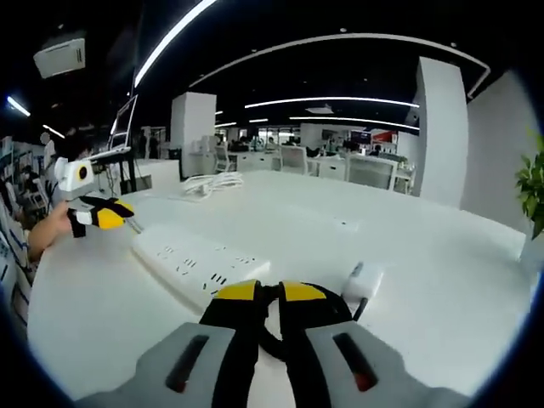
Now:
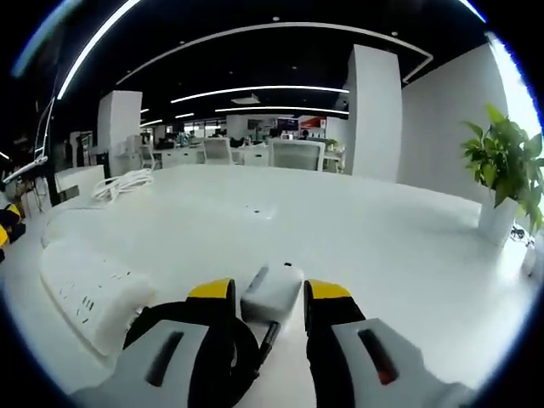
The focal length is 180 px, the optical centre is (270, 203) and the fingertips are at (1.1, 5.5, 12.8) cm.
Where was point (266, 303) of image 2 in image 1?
[363, 285]
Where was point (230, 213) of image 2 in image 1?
[322, 222]
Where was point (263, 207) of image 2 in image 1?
[348, 220]
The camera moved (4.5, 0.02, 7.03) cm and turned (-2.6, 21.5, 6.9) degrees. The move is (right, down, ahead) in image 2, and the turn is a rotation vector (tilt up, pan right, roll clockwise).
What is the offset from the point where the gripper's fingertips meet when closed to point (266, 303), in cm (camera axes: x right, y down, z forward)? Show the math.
Match in image 1: (363, 285)
Lens distortion: too large to triangulate
Depth ≈ 10.8 cm
Right of the camera ≈ -0.3 cm
Down from the camera ≈ 6.8 cm
From the fingertips = (right, down, depth) − fingertips = (-0.3, 6.8, 10.8) − (1.1, 5.5, 12.8) = (-1.4, 1.3, -2.0) cm
Between the fingers? maybe
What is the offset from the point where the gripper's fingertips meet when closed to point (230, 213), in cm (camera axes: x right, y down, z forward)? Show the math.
Match in image 1: (322, 222)
Lens distortion: too large to triangulate
Depth ≈ 33.6 cm
Right of the camera ≈ -7.6 cm
Down from the camera ≈ 2.0 cm
From the fingertips = (right, down, depth) − fingertips = (-7.6, 2.0, 33.6) − (1.1, 5.5, 12.8) = (-8.7, -3.5, 20.8) cm
Between the fingers? no
